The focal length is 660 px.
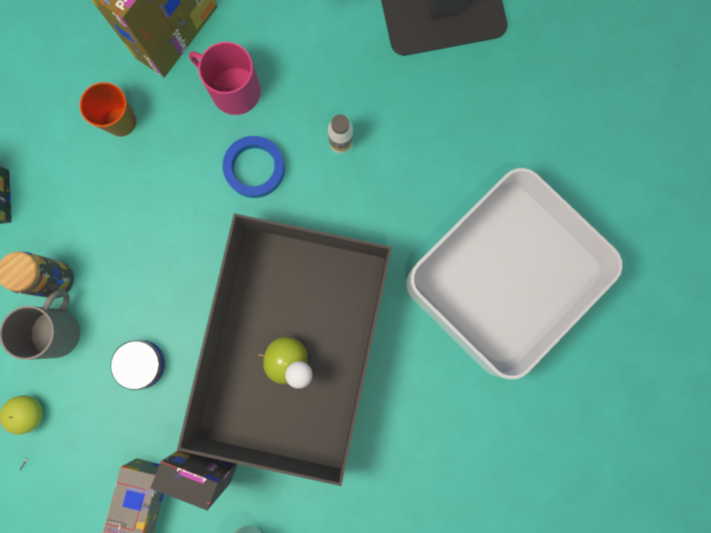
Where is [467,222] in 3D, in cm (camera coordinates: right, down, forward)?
(20.1, -7.9, 117.4)

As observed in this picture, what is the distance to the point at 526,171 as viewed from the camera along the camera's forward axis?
43.23 inches

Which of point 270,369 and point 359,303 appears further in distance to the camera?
point 359,303

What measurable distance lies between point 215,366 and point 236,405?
0.253 feet

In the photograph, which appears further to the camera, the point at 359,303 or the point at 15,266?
the point at 359,303

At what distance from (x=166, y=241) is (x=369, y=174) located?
0.381 m

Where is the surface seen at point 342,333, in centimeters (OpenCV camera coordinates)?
(-2.3, 11.8, 114.9)

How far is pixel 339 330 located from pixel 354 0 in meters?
0.613

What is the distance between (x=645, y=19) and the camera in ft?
4.014

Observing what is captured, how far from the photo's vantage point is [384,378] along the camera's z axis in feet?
3.753

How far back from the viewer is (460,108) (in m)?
1.201

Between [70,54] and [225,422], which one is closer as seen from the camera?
[225,422]

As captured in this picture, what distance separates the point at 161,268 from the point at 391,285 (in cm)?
40.9

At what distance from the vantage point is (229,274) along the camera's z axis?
1104 mm

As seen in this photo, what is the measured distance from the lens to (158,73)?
119.6cm

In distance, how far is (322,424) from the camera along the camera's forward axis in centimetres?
113.1

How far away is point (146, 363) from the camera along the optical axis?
110.9cm

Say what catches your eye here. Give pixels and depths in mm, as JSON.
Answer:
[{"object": "jar", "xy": [35, 274], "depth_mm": 1020}, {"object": "box", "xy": [193, 478], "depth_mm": 945}, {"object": "can", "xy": [137, 364], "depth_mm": 1109}, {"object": "bin", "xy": [514, 274], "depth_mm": 1164}]
